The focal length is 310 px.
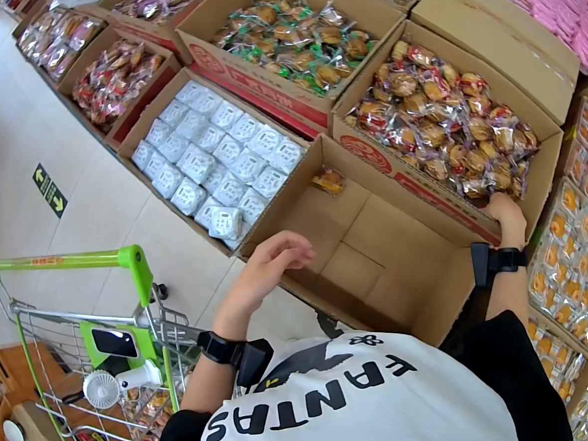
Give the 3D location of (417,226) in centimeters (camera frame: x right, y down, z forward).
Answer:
(27.4, 1.4, 64.1)

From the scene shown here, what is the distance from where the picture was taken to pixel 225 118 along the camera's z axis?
0.651 meters

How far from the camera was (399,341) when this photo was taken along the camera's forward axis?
30.5 centimetres

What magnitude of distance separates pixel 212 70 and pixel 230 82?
5.8 centimetres

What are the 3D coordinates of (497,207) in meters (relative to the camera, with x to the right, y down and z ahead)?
(0.315, -0.021, 0.399)

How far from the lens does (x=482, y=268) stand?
1.309 feet

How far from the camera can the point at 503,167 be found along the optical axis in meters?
0.498

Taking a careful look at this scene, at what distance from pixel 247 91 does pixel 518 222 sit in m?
0.580

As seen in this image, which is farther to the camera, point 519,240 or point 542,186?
point 542,186

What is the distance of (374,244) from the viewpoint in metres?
0.648

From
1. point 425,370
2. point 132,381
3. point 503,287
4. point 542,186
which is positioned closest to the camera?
point 425,370

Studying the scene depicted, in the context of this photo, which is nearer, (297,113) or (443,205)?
(443,205)

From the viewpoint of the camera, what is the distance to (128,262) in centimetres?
39.4

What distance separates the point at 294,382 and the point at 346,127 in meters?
0.369

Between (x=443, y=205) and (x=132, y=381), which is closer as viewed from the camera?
(x=443, y=205)

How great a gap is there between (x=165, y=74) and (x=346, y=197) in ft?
1.726

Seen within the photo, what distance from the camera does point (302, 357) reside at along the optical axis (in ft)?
1.170

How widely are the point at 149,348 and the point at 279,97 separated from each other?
628 mm

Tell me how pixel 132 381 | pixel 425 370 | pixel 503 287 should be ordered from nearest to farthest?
pixel 425 370 < pixel 503 287 < pixel 132 381

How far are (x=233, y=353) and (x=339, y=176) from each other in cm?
44.5

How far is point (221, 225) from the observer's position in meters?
0.590

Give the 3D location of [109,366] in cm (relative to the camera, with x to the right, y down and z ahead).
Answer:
(-46.5, 35.0, 58.5)

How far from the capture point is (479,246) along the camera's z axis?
40.2cm
